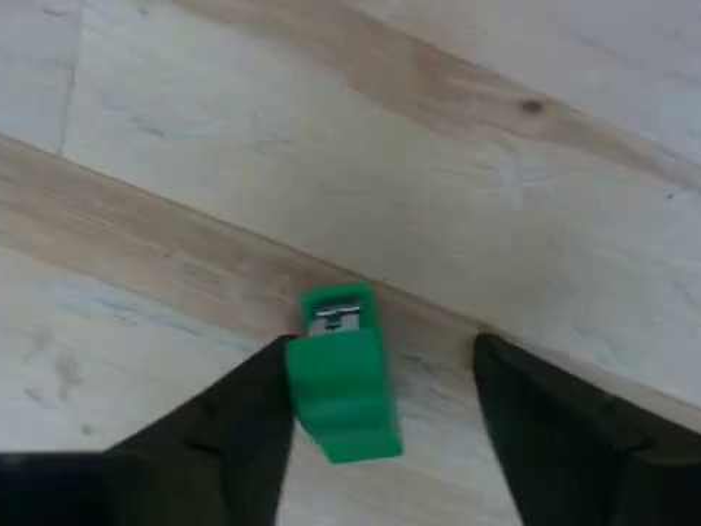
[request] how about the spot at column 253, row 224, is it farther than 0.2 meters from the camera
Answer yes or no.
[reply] no
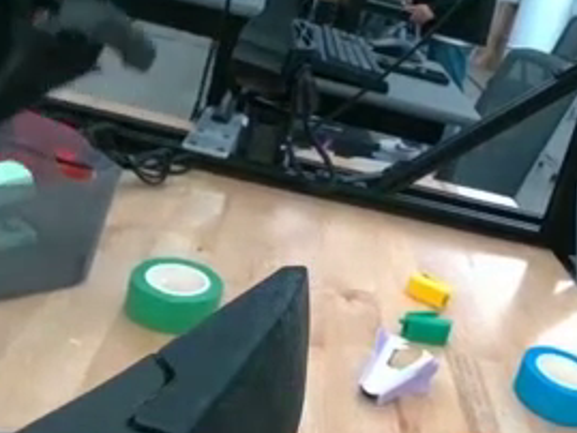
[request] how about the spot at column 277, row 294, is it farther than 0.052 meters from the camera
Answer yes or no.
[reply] yes
